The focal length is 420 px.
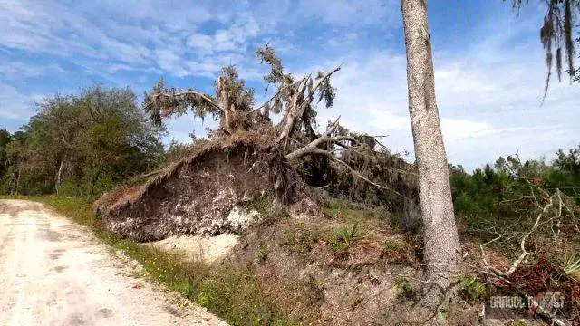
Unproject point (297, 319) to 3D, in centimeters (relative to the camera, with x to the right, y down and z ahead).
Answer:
(13, 257, 693)

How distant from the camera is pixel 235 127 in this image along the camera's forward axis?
1427 cm

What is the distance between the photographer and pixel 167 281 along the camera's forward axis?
8.41 meters

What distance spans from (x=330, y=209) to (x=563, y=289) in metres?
7.58

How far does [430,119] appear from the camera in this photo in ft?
19.1

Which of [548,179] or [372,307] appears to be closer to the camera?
[372,307]

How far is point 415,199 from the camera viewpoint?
12625 mm

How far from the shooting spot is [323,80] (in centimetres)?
1648

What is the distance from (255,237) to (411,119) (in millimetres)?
5763

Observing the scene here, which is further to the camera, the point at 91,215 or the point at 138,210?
the point at 91,215

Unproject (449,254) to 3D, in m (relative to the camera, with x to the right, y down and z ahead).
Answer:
(2.14, 1.23, 5.62)

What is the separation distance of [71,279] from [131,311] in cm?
252

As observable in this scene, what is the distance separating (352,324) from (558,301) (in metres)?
2.67

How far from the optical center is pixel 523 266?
554cm

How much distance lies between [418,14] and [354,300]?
436cm

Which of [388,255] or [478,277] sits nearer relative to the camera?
[478,277]

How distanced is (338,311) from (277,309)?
4.14 feet

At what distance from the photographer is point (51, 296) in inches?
288

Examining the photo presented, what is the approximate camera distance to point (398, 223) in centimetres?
881

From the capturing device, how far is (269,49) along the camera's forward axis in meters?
17.4

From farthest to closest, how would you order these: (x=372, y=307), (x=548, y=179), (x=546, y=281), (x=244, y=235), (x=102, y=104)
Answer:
1. (x=102, y=104)
2. (x=244, y=235)
3. (x=548, y=179)
4. (x=372, y=307)
5. (x=546, y=281)

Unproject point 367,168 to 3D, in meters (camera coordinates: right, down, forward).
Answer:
(2.52, 0.19, 13.68)

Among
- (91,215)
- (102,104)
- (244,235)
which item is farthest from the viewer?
(102,104)
